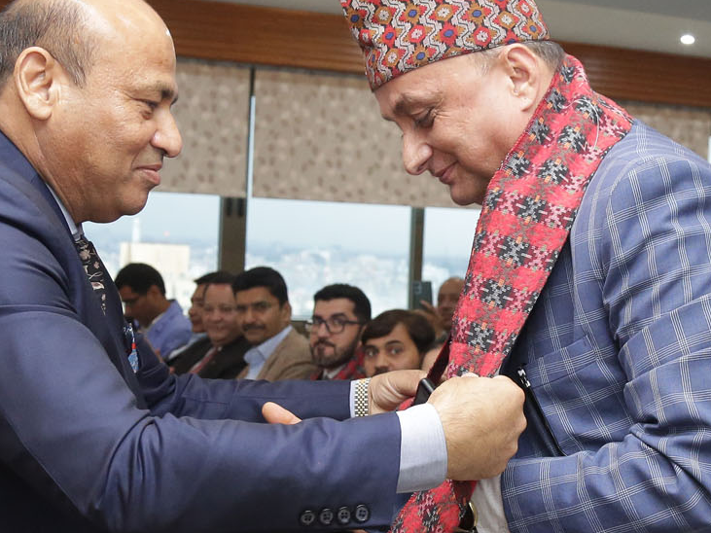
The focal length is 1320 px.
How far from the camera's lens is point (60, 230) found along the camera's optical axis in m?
1.15

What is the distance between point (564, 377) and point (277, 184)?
744cm

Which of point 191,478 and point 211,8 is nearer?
point 191,478

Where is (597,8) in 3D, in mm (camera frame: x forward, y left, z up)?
(7710, -1421, 1513)

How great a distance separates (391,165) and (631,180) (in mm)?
7632

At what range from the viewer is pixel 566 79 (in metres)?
1.26

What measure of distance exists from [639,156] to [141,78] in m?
0.45

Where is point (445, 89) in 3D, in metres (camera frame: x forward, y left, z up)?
(1.25, -0.09, 0.17)

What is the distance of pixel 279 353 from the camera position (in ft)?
16.2

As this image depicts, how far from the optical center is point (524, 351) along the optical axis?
3.91ft

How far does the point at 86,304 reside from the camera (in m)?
1.15

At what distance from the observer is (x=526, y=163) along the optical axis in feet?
3.94

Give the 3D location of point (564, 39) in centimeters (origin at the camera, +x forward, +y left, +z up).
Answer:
(886, -141, 153)

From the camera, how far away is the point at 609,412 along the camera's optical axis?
1.15 m

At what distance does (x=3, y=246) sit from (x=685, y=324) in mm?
547

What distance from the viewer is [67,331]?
1.04m

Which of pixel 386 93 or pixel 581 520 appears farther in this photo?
pixel 386 93

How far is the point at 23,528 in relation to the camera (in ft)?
3.74

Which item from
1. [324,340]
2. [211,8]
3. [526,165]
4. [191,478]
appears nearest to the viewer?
[191,478]

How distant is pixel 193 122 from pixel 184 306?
1.20 metres

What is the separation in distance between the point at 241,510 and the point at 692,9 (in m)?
5.33

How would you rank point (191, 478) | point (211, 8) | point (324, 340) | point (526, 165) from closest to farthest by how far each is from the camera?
point (191, 478) < point (526, 165) < point (324, 340) < point (211, 8)

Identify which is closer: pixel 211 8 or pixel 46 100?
pixel 46 100
